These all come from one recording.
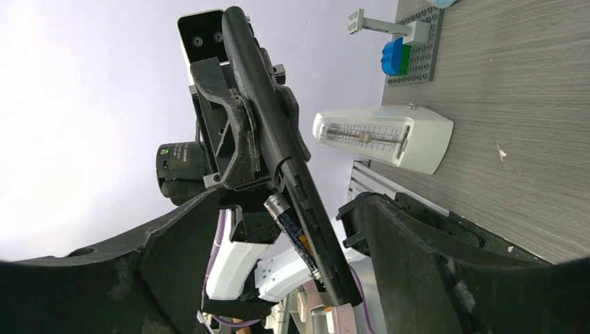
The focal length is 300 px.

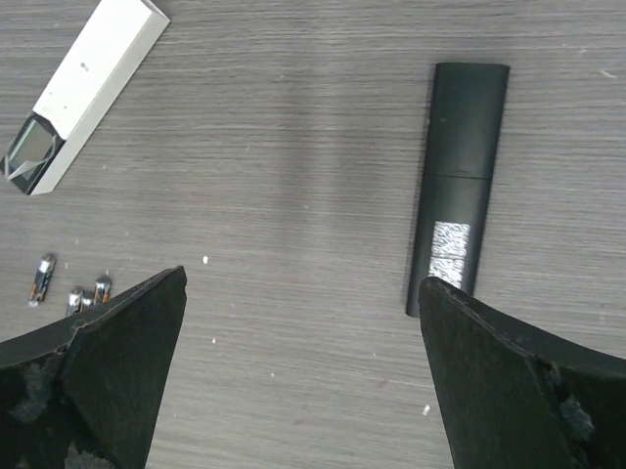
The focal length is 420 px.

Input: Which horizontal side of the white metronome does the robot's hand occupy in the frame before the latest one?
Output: left
